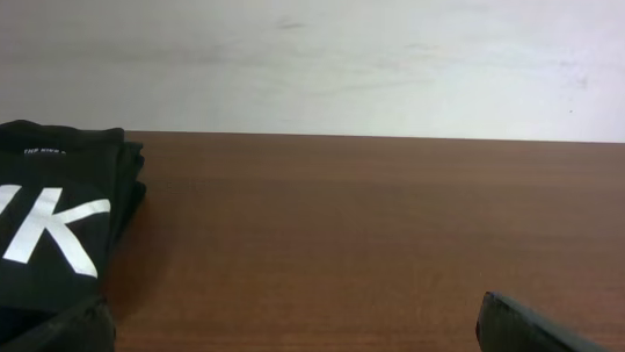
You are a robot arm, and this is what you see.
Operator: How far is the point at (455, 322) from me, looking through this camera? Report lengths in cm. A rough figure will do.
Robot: 31
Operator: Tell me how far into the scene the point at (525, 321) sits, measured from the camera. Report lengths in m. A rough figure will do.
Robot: 0.08
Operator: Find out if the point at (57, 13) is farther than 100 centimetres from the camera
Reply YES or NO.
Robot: NO.
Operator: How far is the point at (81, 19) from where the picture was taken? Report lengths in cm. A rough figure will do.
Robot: 55
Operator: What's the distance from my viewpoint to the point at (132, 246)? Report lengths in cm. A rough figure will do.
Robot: 37
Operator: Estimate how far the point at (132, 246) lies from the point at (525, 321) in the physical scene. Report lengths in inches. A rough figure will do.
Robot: 15
